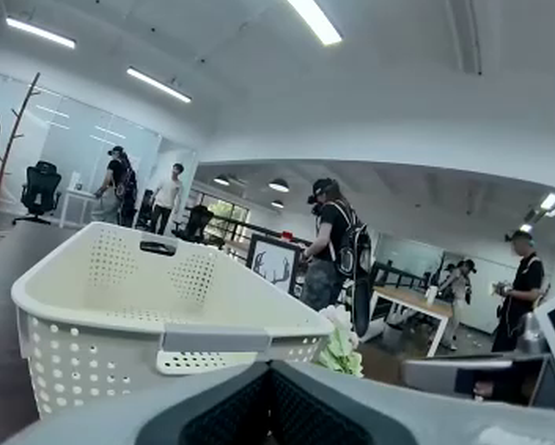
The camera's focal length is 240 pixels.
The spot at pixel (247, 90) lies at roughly 15 ft from the camera.
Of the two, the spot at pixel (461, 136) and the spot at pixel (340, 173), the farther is the spot at pixel (340, 173).
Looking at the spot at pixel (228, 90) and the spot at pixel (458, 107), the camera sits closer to the spot at pixel (458, 107).
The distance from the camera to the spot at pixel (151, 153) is 15 ft.
